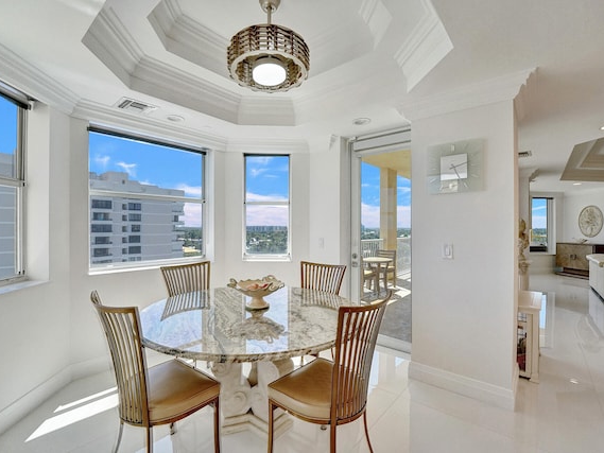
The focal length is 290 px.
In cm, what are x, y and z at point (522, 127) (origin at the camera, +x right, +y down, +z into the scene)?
(234, -105, 318)

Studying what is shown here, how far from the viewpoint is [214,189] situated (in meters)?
3.76

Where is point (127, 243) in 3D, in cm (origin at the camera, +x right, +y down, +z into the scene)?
(-189, 18, 309)

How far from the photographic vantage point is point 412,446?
1.83 metres

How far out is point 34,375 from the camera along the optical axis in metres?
2.14

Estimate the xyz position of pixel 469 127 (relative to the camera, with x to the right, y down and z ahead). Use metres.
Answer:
(1.34, -0.79, 2.39)

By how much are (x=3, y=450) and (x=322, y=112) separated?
11.4 feet

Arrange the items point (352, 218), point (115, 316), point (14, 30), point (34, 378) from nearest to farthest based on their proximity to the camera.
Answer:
point (115, 316)
point (14, 30)
point (34, 378)
point (352, 218)

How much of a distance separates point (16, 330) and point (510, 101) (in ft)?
12.9

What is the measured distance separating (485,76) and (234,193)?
9.50 feet

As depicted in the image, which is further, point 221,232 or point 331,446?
point 221,232

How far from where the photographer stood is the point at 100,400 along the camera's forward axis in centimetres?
224

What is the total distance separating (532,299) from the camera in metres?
2.85

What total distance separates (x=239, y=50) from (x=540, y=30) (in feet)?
5.37

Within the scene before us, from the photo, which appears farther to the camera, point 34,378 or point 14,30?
point 34,378

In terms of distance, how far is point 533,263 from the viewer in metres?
8.79

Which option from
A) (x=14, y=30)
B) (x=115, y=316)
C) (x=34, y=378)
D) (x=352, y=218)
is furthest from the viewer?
(x=352, y=218)

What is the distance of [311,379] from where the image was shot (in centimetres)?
169

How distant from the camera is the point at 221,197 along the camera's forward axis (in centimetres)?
383

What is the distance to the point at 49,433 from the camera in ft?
6.10

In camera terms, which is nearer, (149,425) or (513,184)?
(149,425)

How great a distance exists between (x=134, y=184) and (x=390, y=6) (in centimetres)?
287

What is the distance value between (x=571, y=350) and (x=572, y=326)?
1073 mm
